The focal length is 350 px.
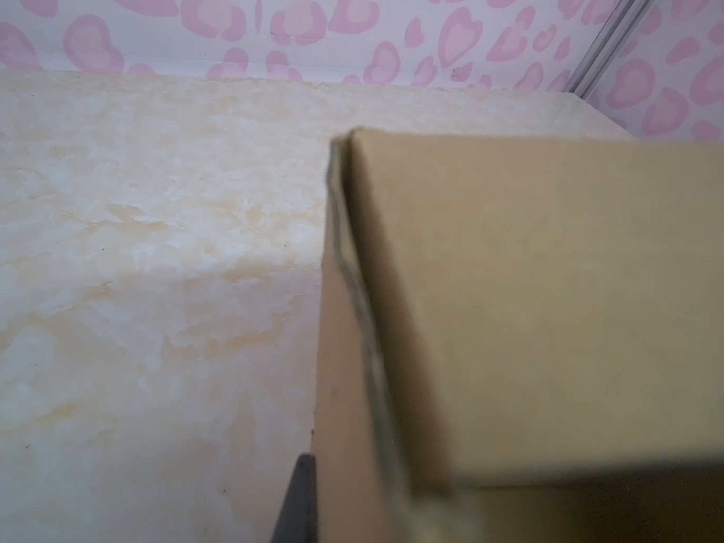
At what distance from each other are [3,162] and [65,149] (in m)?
0.044

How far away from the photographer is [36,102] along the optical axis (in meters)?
0.302

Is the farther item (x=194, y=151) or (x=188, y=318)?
(x=194, y=151)

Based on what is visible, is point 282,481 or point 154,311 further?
point 154,311

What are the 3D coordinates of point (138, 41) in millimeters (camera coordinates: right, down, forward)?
(-264, -254, 385)

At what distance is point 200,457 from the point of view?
0.170m

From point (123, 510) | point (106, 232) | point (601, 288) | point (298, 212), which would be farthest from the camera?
point (298, 212)

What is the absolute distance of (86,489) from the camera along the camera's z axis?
0.148 meters

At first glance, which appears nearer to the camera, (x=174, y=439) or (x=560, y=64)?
(x=174, y=439)

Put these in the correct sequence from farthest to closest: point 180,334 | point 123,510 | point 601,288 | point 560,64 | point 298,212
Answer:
point 560,64
point 298,212
point 180,334
point 123,510
point 601,288

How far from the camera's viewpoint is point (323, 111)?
426 mm

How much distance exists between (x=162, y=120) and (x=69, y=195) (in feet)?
0.418

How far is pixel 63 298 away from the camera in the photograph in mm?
198

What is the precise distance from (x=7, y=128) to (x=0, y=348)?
0.219 m

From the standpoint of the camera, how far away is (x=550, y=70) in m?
0.678

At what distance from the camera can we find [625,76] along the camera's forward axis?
670mm

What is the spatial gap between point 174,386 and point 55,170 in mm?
213

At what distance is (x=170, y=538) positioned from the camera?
0.148 metres

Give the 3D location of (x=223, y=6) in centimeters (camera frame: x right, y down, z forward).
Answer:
(-16.6, -29.4, 40.0)

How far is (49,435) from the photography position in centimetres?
15.5

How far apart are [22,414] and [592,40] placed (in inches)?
34.67

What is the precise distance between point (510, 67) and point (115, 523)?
2.444 ft

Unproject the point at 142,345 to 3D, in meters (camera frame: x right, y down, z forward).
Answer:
(-0.132, 0.041, 0.195)
